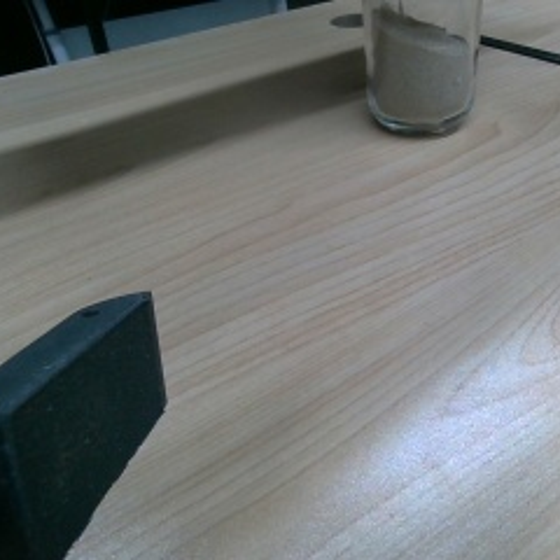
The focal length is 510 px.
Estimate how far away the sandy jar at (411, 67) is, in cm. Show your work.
Physical span ≈ 5.0 cm
Edge pixels: (367, 67), (474, 67)
Span in the image = 474 − 367 = 107 px
Depth = focal length × physical span ÷ span in the image = 510 × 5.0 ÷ 107 = 23.8 cm
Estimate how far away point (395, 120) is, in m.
0.245
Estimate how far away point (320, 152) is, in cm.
24.1
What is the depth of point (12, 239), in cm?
19.9
